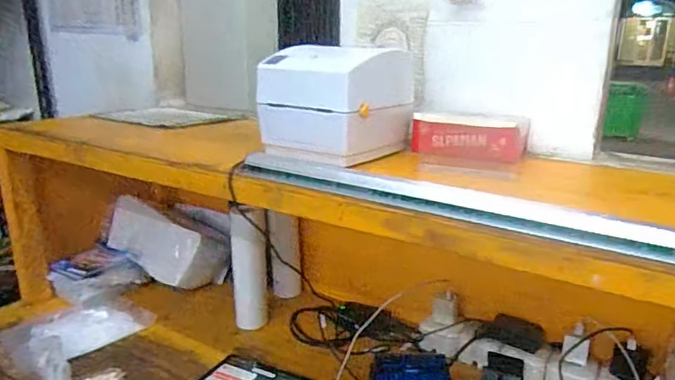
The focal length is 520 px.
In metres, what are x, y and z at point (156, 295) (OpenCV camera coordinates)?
(-0.389, 0.230, 1.164)

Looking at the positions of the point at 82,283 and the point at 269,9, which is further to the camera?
the point at 269,9

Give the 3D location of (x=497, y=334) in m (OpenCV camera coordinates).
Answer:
(0.287, 0.259, 0.909)

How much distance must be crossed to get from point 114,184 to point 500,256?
1023 mm

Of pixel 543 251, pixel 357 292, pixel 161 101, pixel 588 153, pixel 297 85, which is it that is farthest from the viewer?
pixel 161 101

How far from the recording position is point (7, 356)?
39.67 inches

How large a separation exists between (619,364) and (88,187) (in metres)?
1.15

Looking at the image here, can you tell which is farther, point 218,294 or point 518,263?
point 218,294

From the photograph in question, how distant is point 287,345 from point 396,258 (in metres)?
0.28

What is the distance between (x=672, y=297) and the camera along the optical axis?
443 mm

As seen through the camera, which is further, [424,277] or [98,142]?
[424,277]

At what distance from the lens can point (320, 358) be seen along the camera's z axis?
0.97m

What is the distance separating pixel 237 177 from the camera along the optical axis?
716 mm

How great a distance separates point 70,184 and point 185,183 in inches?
22.58

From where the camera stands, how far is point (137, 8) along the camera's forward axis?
136.8 centimetres

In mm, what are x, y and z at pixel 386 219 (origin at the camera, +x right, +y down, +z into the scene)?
(58, 34, 597)

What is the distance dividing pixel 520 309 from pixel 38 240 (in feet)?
3.35

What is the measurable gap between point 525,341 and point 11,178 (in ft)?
3.46

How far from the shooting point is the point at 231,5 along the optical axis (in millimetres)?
2477

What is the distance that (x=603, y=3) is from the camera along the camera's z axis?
790mm

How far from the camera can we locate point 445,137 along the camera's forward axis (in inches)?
33.17

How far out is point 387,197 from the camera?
2.057 ft

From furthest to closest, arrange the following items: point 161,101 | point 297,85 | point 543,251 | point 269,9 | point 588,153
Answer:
point 269,9, point 161,101, point 588,153, point 297,85, point 543,251
